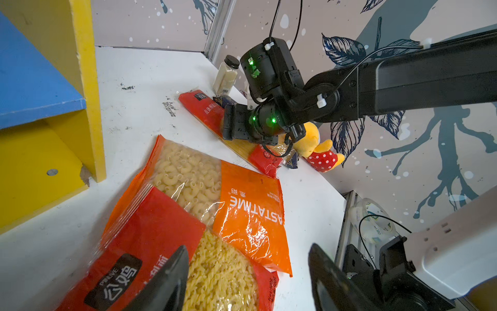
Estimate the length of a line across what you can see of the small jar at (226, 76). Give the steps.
Physical span ≈ 5.3 cm
Edge pixels: (217, 73), (235, 79)
Span in the image = √((235 - 217)² + (79 - 73)²) = 19 px
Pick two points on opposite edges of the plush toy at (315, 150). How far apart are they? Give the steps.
Physical span ≈ 8.0 cm
Edge pixels: (306, 160), (326, 140)
Span in the image = √((326 - 306)² + (160 - 140)²) = 28 px
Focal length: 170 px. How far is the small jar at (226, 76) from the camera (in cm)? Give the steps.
Distance = focal length · physical span / span in the image = 170 · 5.3 / 19 = 47.4 cm
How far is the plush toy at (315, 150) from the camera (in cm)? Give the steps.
Distance = focal length · physical span / span in the image = 170 · 8.0 / 28 = 48.6 cm
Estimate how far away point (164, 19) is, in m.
0.522
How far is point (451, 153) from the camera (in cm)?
42.4
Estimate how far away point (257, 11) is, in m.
0.568
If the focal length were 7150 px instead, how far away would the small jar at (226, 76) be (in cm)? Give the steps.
Distance = focal length · physical span / span in the image = 7150 · 5.3 / 19 = 1994.5 cm
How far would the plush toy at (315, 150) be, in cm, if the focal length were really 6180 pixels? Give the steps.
Distance = focal length · physical span / span in the image = 6180 · 8.0 / 28 = 1765.7 cm
